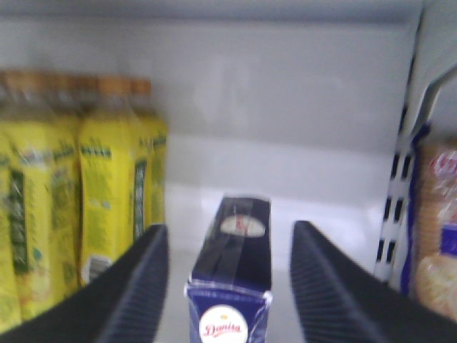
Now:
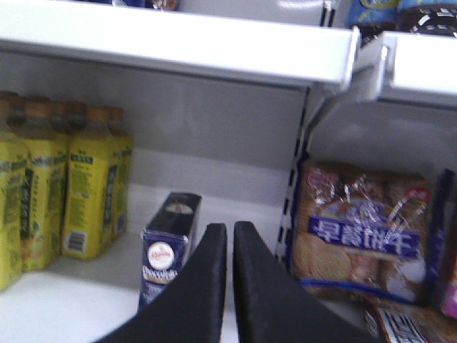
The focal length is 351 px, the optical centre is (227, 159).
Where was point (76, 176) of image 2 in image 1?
[90, 177]
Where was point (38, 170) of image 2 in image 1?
[31, 172]
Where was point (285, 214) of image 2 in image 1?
[386, 221]
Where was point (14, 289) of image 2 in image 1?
out of view
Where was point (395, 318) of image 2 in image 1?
out of view
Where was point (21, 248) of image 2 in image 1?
[19, 288]
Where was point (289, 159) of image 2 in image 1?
[391, 137]
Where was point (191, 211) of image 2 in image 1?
[261, 231]
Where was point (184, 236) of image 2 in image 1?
[264, 292]
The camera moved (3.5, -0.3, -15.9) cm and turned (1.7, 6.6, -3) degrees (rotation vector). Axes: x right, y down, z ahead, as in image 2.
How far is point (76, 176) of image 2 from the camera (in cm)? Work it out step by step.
In image 1: (90, 177)
Lens distortion: small
Without the rotation = (90, 177) rotated by (-1.7, -6.6, 3) degrees = (40, 180)
Parallax in x = 40 - 76 = -36 px
Pixels from centre = 40 - 227 = -187 px
Depth = (focal length * move right - pixels from centre * move ahead) / parallax = (351 * 3.5 - (-187) * (-15.9)) / (-36) = (1228.5 - 2973.3) / (-36) = -1744.8 / (-36) = 48.5 cm
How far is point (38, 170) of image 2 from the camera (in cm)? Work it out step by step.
In image 1: (31, 172)
Lens distortion: small
Without the rotation = (31, 172) rotated by (-1.7, -6.6, 3) degrees = (-27, 172)
Parallax in x = -27 - 38 = -65 px
Pixels from centre = -27 - 227 = -254 px
Depth = (focal length * move right - pixels from centre * move ahead) / parallax = (351 * 3.5 - (-254) * (-15.9)) / (-65) = (1228.5 - 4038.6) / (-65) = -2810.1 / (-65) = 43.2 cm
